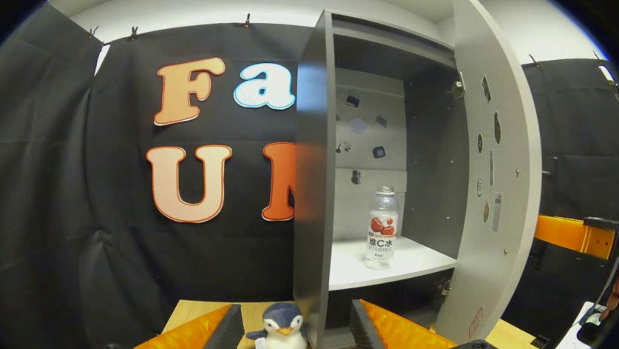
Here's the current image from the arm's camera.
<question>Estimate how far the spot at x=135, y=110 lies from the spot at x=315, y=101 in the physical scene.
A. 77cm B. 42cm C. 12cm D. 23cm</question>
<answer>A. 77cm</answer>
<question>distance the spot at x=169, y=241 and the spot at x=482, y=304
A. 22cm B. 61cm C. 104cm D. 36cm</question>
<answer>C. 104cm</answer>
<question>is the spot at x=308, y=90 nearer to camera compared to the spot at x=135, y=110
A. No B. Yes</question>
<answer>B. Yes</answer>
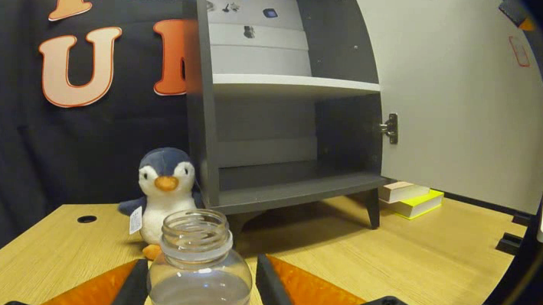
<question>Estimate how far the spot at x=171, y=233 lies from the spot at x=94, y=24 in the physical scene.
A. 58cm B. 150cm C. 93cm</question>
<answer>C. 93cm</answer>
<question>distance the spot at x=407, y=160 and the spot at x=308, y=141
A. 17cm B. 9cm C. 34cm D. 5cm</question>
<answer>C. 34cm</answer>
<question>is the spot at x=94, y=24 nearer to camera compared to the spot at x=407, y=160
A. Yes B. No</question>
<answer>B. No</answer>
